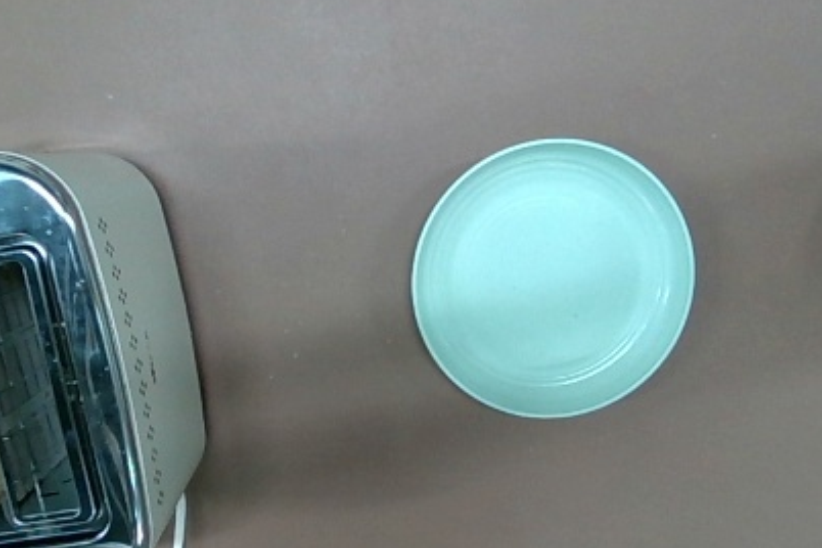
Input: Moving the silver toaster the greatest distance sideways to touch a side border, which border, right or left, would it touch?
Output: Right
Input: If the photo were rotated 360 degrees, which side would the pale green plate located at (555, 279) end up on, left or right?
Output: Right
